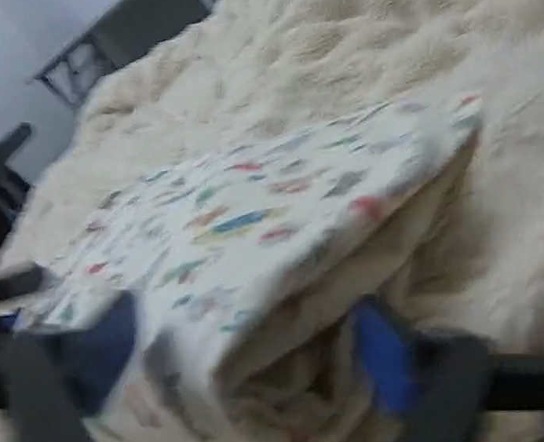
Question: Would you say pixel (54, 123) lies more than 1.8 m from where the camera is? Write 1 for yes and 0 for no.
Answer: 1

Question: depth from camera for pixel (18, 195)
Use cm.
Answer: 176.8 cm

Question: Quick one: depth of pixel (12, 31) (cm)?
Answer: 254.9 cm

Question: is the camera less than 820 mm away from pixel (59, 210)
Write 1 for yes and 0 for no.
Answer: 0

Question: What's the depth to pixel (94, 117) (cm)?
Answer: 140.0 cm

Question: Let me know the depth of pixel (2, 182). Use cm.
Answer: 169.2 cm

